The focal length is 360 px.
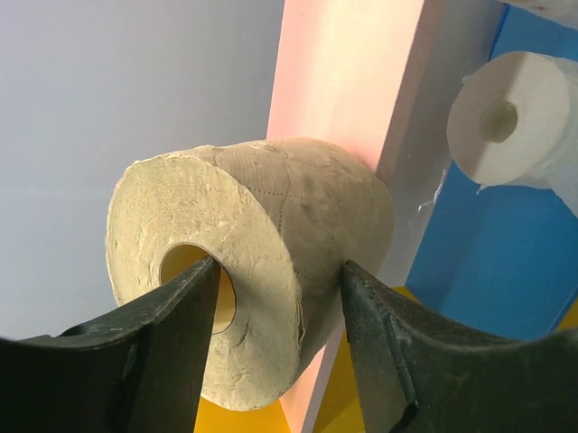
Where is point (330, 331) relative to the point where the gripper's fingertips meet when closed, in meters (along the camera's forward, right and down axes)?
(0.004, 0.023, 0.030)

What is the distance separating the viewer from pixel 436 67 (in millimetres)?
551

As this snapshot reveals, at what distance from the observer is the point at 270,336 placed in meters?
0.132

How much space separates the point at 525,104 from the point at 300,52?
0.601 ft

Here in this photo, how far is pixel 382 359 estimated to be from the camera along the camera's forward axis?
0.084 meters

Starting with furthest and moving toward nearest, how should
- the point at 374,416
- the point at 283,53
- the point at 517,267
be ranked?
the point at 517,267 > the point at 283,53 > the point at 374,416

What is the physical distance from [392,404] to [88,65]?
0.484m

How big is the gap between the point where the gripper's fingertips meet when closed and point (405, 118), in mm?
106

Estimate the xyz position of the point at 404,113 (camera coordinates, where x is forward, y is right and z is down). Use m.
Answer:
(0.186, 0.064, -0.056)

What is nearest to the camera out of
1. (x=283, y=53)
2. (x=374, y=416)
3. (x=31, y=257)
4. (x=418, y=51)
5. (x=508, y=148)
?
(x=374, y=416)

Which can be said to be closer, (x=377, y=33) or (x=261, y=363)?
(x=261, y=363)

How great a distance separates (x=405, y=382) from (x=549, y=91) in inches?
11.35

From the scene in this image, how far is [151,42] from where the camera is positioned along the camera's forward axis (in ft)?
1.402

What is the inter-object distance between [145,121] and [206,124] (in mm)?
79

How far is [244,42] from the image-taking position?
45.5 centimetres

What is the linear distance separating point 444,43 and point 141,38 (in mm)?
436

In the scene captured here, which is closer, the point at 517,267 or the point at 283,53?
the point at 283,53

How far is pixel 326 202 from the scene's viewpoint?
0.470ft

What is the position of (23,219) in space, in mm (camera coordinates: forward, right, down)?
(476, -352, 1)

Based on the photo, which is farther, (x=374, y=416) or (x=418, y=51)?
(x=418, y=51)

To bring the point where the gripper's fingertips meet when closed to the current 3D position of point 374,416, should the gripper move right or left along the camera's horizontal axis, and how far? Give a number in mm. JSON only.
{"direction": "right", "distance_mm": 26}

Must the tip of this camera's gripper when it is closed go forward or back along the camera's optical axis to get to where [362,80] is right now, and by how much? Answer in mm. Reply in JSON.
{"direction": "forward", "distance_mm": 57}

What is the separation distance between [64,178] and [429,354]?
524 mm

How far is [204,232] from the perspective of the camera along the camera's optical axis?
0.441 feet

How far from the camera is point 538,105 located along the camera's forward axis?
26.8cm

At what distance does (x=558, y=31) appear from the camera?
34.5 centimetres

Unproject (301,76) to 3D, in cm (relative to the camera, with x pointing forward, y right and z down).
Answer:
(28.7, 1.5, -11.6)
